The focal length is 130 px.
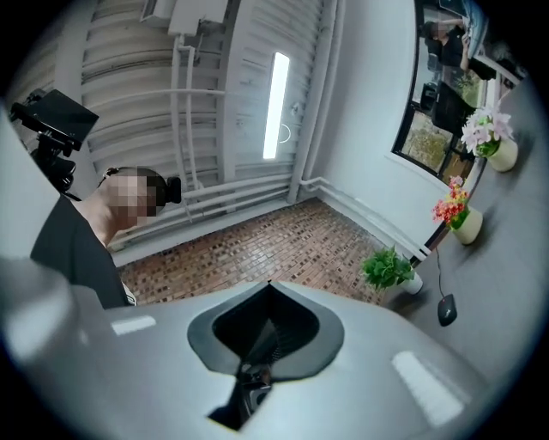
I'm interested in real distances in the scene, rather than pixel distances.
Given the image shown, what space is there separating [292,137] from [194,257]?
258.8 cm

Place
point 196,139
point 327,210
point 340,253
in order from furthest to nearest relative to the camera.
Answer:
1. point 327,210
2. point 340,253
3. point 196,139

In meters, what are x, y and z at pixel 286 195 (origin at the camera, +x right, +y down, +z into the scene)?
(0.254, -0.456, 2.609)

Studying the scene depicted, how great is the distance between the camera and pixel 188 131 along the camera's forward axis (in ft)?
3.304

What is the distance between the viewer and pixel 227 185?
1.598 meters

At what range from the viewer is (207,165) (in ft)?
5.386

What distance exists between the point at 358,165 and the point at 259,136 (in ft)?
5.728

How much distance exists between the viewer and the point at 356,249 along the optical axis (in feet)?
5.839

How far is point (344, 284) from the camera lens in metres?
1.317

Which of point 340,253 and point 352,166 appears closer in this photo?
point 340,253

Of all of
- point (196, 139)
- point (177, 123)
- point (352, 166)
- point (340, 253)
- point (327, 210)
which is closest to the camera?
point (177, 123)

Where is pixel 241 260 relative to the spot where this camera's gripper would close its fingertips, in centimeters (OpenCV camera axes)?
(-36.0, 43.7, 131.1)

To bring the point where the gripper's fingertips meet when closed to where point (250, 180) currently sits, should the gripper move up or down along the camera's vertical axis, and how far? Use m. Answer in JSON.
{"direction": "up", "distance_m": 0.590}

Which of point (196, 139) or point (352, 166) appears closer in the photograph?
point (196, 139)

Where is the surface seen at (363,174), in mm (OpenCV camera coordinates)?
(1546, -756, 1916)

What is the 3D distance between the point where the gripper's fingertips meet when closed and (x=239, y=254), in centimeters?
147.7

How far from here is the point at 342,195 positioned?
2225 mm

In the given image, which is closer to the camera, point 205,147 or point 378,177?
point 205,147

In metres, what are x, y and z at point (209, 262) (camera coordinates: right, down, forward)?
(-0.717, 0.502, 1.330)

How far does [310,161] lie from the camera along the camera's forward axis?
213.2 centimetres

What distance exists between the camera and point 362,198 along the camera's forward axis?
6.705 feet

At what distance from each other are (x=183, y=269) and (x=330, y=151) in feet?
9.733

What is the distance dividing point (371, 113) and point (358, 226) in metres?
2.014

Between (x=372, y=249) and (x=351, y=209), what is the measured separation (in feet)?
2.597

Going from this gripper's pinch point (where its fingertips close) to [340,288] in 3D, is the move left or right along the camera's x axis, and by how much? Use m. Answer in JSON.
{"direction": "right", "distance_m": 0.778}

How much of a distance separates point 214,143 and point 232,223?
3.756 ft

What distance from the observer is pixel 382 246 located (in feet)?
6.252
